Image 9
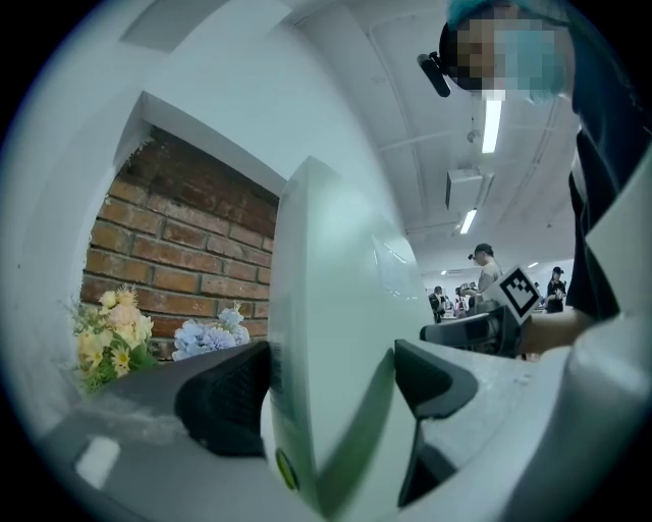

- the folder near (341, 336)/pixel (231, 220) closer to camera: The folder near (341, 336)
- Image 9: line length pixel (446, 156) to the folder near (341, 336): 3.0 m
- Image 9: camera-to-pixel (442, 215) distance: 3.0 m
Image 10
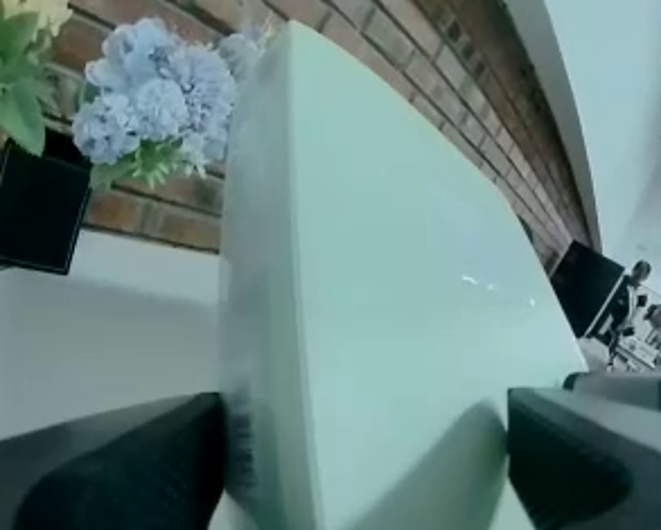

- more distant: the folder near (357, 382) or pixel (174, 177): Pixel (174, 177)
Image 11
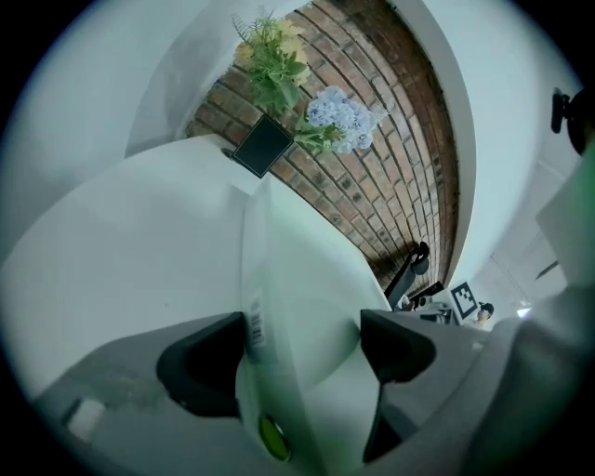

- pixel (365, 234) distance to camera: 0.6 m
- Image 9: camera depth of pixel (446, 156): 1.7 m
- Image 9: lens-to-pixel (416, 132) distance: 1.4 m
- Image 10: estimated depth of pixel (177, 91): 0.2 m
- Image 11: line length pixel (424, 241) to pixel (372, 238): 0.5 m
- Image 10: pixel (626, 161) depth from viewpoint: 1.5 m
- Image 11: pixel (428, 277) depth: 1.3 m
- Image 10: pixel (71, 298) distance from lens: 0.3 m
